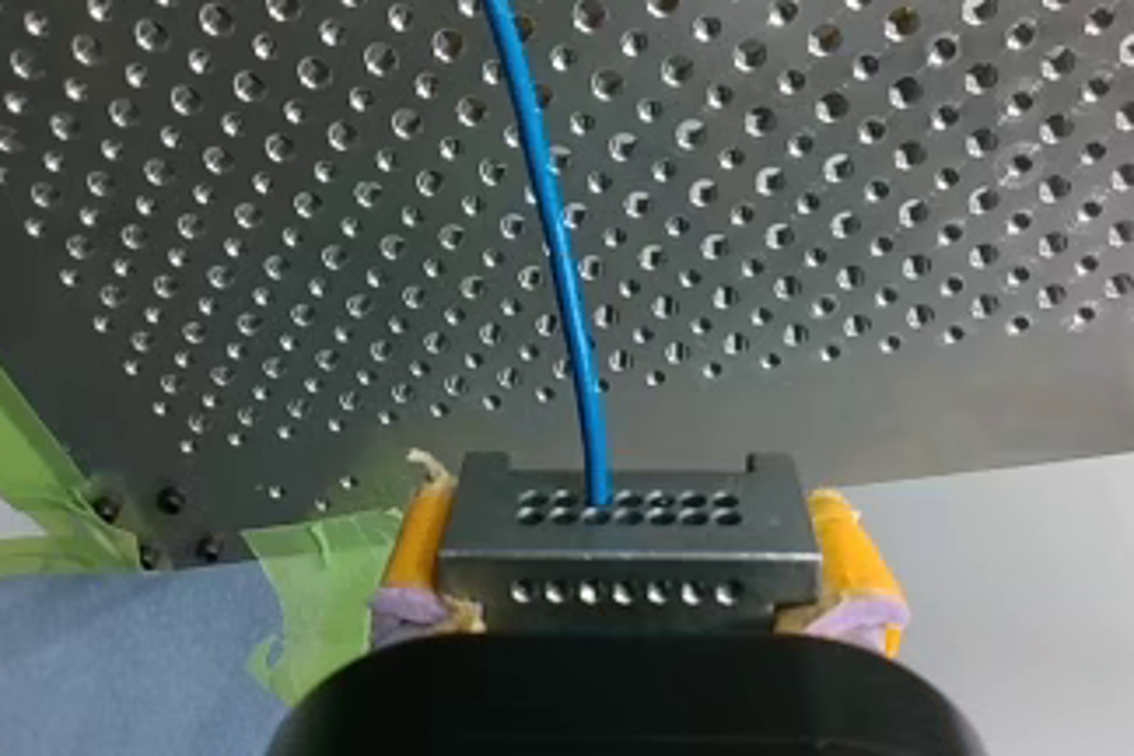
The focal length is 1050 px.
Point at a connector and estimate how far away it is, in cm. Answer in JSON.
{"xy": [628, 526], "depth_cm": 11.5}
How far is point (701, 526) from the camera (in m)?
0.115
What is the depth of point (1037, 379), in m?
0.360
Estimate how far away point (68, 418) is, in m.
0.393
